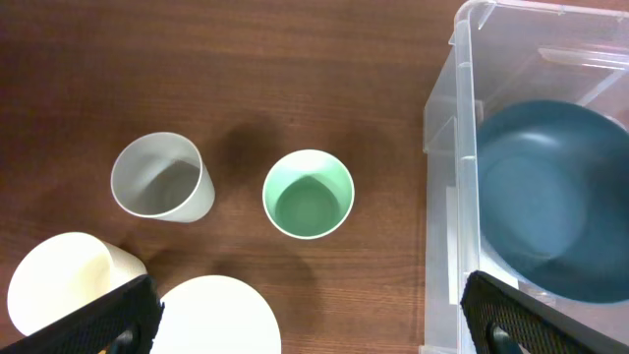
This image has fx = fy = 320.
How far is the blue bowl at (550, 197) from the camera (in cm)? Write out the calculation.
Actual size ≈ 19.7 cm
Edges: (552, 100), (552, 292)
Size in the image = 292 - 100 = 192 px
Depth = focal length * actual size / size in the image = 320 * 19.7 / 192 = 32.8 cm
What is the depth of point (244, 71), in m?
0.41
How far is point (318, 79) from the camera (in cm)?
40.7
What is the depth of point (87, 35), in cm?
42.2
